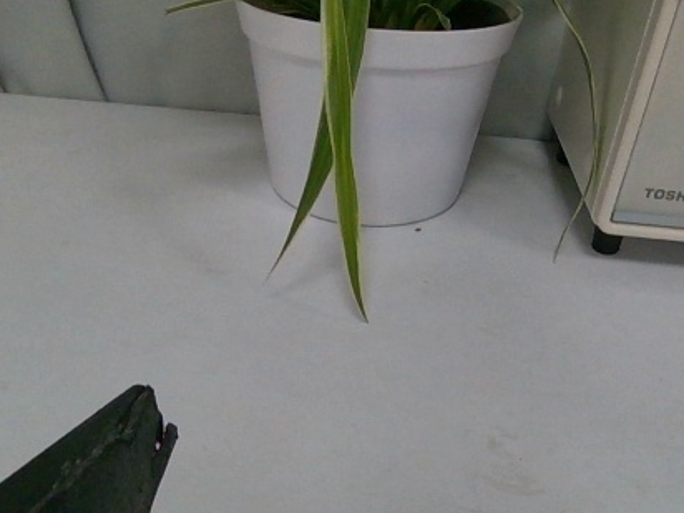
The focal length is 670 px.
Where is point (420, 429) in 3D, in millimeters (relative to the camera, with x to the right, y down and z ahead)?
(35, 75, 285)

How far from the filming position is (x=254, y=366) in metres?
0.317

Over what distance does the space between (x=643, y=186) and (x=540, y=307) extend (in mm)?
91

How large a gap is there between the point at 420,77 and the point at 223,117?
11.11 inches

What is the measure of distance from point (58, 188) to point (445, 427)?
1.069 feet

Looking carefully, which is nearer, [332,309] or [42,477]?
[42,477]

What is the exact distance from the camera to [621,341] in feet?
1.146

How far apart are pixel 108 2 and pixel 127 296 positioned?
0.307 m

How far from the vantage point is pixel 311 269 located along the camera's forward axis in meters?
0.393

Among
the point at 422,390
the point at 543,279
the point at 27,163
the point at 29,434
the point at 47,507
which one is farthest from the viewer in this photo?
the point at 27,163

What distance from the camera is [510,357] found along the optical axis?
331mm

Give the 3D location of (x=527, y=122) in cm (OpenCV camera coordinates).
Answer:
(15.7, -11.3, 56.1)

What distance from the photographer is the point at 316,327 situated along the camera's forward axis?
1.133ft

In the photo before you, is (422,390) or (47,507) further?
(422,390)

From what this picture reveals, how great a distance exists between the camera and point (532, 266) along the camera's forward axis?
0.408 metres

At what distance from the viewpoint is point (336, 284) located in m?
0.382

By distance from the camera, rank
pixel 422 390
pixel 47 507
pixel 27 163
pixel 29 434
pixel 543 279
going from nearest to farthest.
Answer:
pixel 47 507 → pixel 29 434 → pixel 422 390 → pixel 543 279 → pixel 27 163

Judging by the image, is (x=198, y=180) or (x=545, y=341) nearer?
(x=545, y=341)

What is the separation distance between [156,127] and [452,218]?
27.7 centimetres

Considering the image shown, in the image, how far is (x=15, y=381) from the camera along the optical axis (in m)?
0.301

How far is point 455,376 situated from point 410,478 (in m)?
0.070

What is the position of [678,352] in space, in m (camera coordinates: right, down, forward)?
(0.180, 0.051, 0.344)

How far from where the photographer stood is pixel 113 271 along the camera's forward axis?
0.383 m
